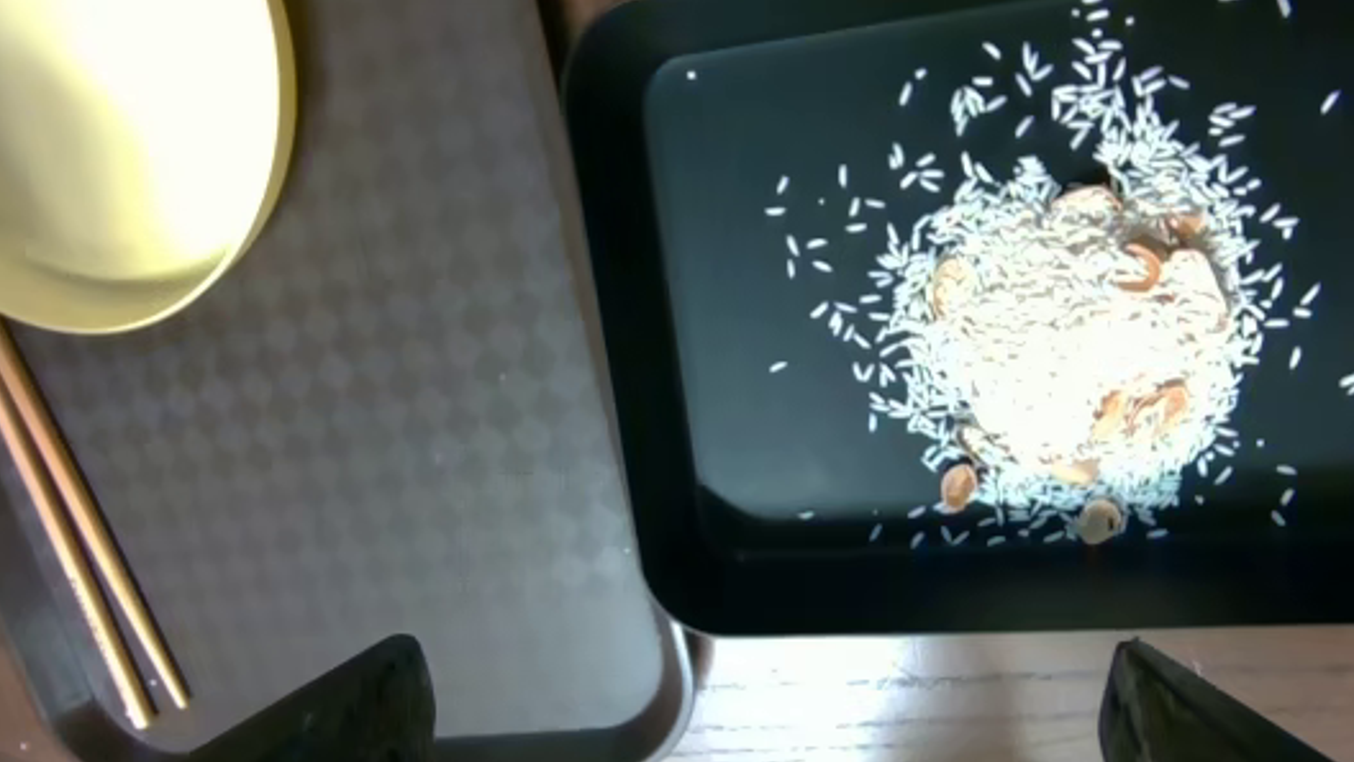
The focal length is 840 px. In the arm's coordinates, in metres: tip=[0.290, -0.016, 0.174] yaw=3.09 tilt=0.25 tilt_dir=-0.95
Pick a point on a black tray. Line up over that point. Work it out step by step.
Black tray: pixel (732, 80)
Where the gripper would land: (848, 387)
Gap right in the picture: about -0.038 m
Gap up in the picture: about 0.095 m
Picture right, in the arm's axes = (cos(yaw), sin(yaw)) = (cos(3.09), sin(3.09)) = (-0.999, 0.052)
Picture up, in the arm's axes = (-sin(yaw), cos(yaw)) = (-0.052, -0.999)
Move = gap right * picture right + gap up * picture up = -0.038 * (-0.999, 0.052) + 0.095 * (-0.052, -0.999) = (0.033, -0.097) m
Target = tip + move = (0.290, -0.016) + (0.033, -0.097) = (0.323, -0.113) m
Length of the move = sqrt(0.033^2 + (-0.097)^2) = 0.102 m
Lined up before moving (within 0.02 m)? 0.102 >= 0.02, so no
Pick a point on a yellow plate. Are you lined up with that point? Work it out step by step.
Yellow plate: pixel (116, 50)
Where the gripper would land: (848, 387)
Gap right in the picture: about -0.257 m
Gap up in the picture: about 0.110 m
Picture right, in the arm's axes = (cos(yaw), sin(yaw)) = (cos(3.09), sin(3.09)) = (-0.999, 0.052)
Picture up, in the arm's axes = (-sin(yaw), cos(yaw)) = (-0.052, -0.999)
Move = gap right * picture right + gap up * picture up = -0.257 * (-0.999, 0.052) + 0.110 * (-0.052, -0.999) = (0.251, -0.123) m
Target = tip + move = (0.290, -0.016) + (0.251, -0.123) = (0.541, -0.139) m
Length of the move = sqrt(0.251^2 + (-0.123)^2) = 0.280 m
Lined up (within 0.02 m)? 0.280 >= 0.02, so no
